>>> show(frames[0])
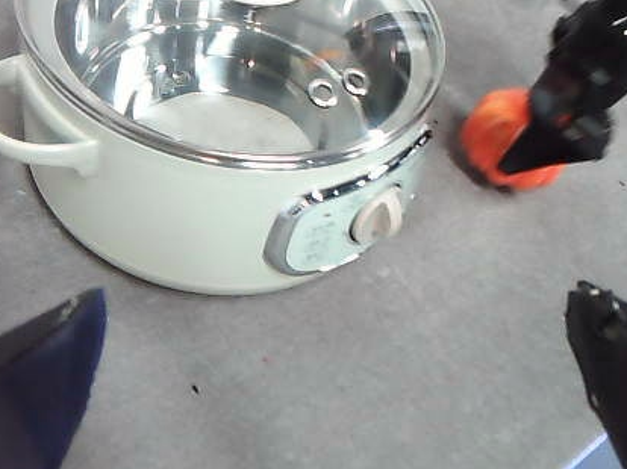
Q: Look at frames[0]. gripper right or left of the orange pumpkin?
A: left
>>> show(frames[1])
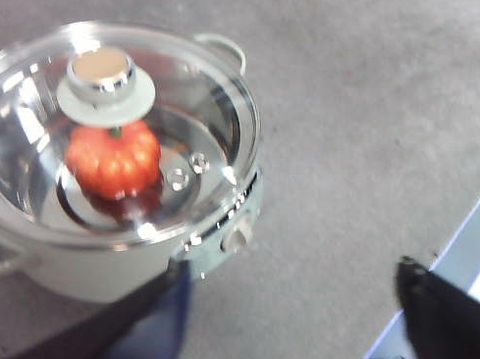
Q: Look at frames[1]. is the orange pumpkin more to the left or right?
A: left
